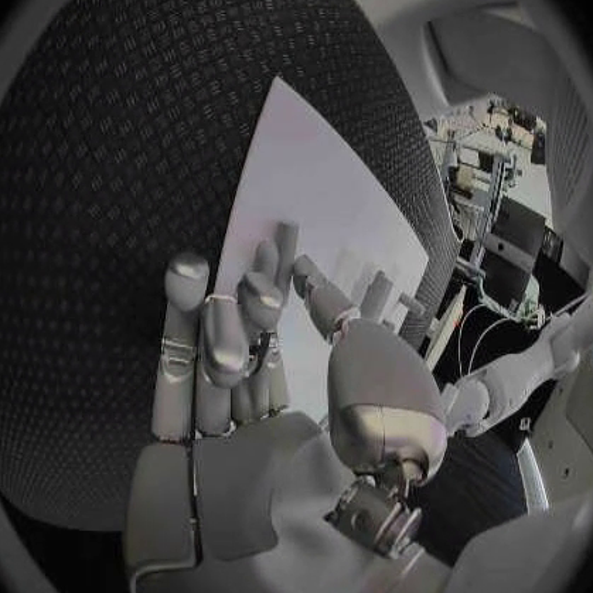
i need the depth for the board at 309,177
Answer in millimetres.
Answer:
Around 128mm
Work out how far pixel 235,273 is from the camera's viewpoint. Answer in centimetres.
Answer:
Around 12.5cm
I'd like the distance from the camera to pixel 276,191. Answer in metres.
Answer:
Around 0.119m
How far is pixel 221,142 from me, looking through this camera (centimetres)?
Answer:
Around 9.2cm
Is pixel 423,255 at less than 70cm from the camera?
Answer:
Yes
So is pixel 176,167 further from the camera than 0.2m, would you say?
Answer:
No
